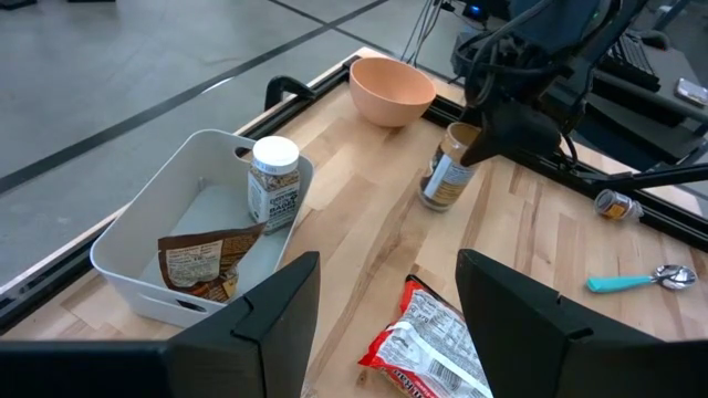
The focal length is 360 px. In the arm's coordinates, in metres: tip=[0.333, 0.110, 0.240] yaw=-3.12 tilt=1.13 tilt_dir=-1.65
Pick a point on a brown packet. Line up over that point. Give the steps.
Brown packet: pixel (205, 260)
Where the gripper would land: below the picture
Error right in the picture ≈ -0.098 m
Error up in the picture ≈ 0.101 m
Picture right, in the arm's axes = (cos(yaw), sin(yaw)) = (cos(-3.12), sin(-3.12)) = (-1.000, -0.022)
Picture up, in the arm's axes = (-sin(yaw), cos(yaw)) = (0.022, -1.000)
Move = error right · picture right + error up · picture up = -0.098 · (-1.000, -0.022) + 0.101 · (0.022, -1.000) = (0.100, -0.099) m
Goal = tip + move = (0.333, 0.110) + (0.100, -0.099) = (0.433, 0.011) m
Length of the move = √(0.100² + (-0.099)²) = 0.141 m
Lined up to begin with (within 0.02 m)? 0.141 ≥ 0.02, so no
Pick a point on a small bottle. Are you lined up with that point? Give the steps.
Small bottle: pixel (274, 180)
Where the gripper would land: below the picture
Error right in the picture ≈ -0.059 m
Error up in the picture ≈ 0.201 m
Picture right, in the arm's axes = (cos(yaw), sin(yaw)) = (cos(-3.12), sin(-3.12)) = (-1.000, -0.022)
Picture up, in the arm's axes = (-sin(yaw), cos(yaw)) = (0.022, -1.000)
Move = error right · picture right + error up · picture up = -0.059 · (-1.000, -0.022) + 0.201 · (0.022, -1.000) = (0.063, -0.200) m
Goal = tip + move = (0.333, 0.110) + (0.063, -0.200) = (0.396, -0.090) m
Length of the move = √(0.063² + (-0.200)²) = 0.210 m
Lined up (within 0.02 m)? 0.210 ≥ 0.02, so no
